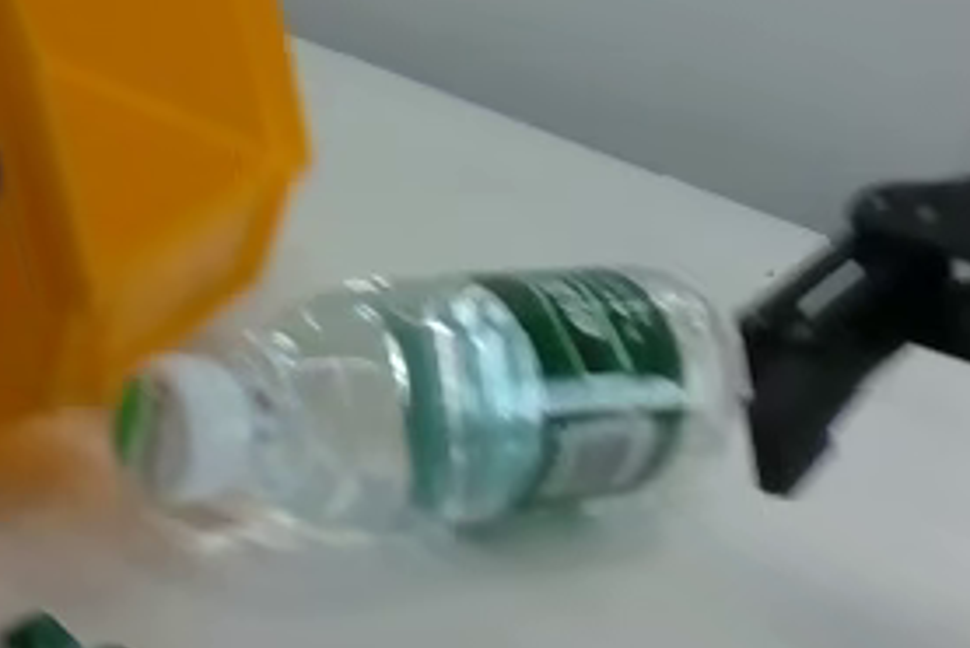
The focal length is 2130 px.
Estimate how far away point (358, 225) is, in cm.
70.3
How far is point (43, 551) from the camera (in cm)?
46.8
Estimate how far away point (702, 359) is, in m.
0.545
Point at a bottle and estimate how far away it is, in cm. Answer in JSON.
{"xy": [460, 404], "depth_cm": 49.1}
